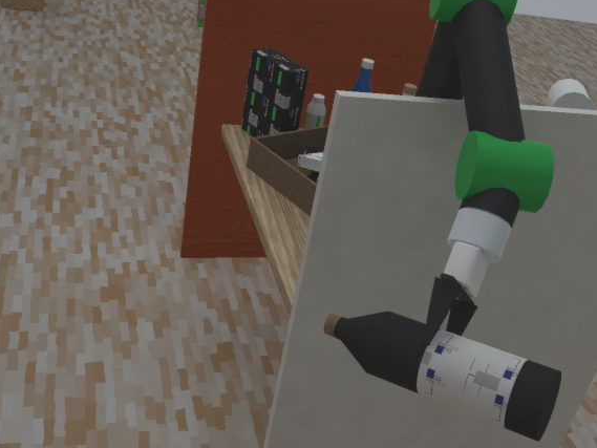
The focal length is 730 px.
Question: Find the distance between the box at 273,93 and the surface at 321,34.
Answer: 0.53 metres

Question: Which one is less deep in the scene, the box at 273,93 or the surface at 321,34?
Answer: The box at 273,93

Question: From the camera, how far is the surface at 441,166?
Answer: 1.15 metres

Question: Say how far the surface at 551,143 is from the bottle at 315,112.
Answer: 0.81 metres

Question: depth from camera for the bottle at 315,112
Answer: 1.88 metres

